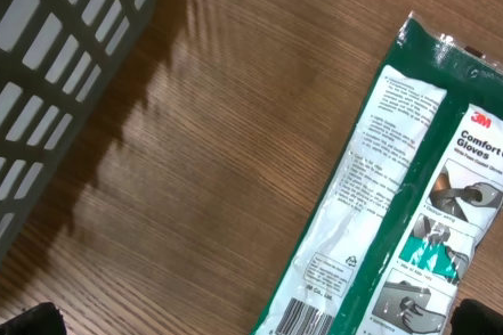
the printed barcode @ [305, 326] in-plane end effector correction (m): 0.034 to the right / 0.134 down
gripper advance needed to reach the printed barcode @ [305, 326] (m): 0.129
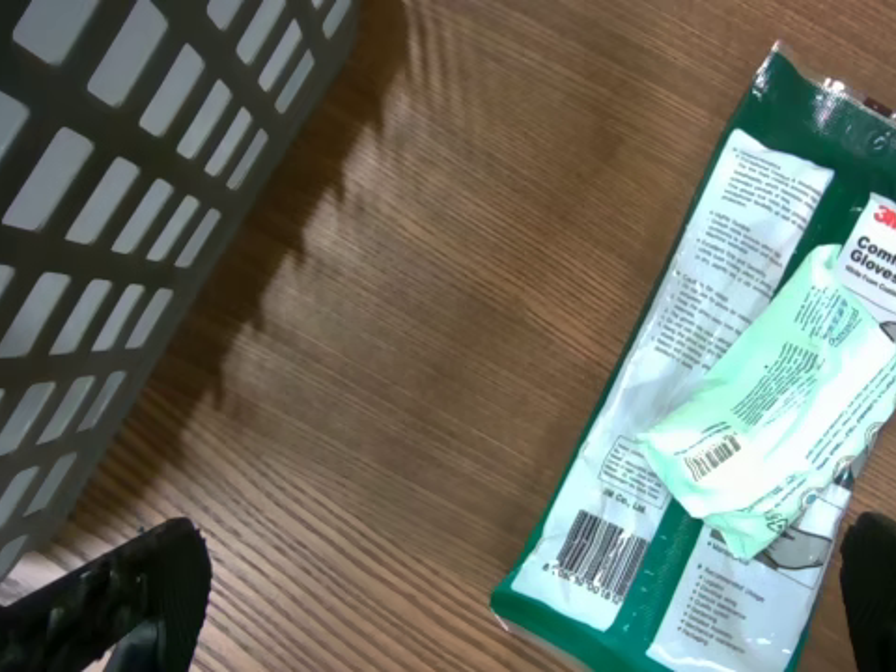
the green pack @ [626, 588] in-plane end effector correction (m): 0.045 to the right / 0.147 down
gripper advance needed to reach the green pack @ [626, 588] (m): 0.122
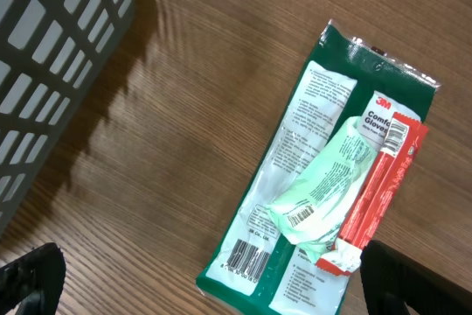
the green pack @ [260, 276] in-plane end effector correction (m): 0.045 to the right / 0.147 down
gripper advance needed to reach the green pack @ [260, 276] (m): 0.122
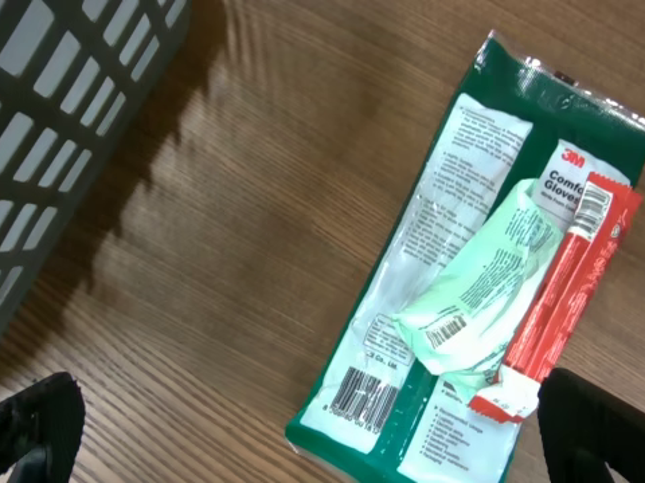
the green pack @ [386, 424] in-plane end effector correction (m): 0.046 to the right / 0.148 down
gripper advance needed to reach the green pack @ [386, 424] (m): 0.122
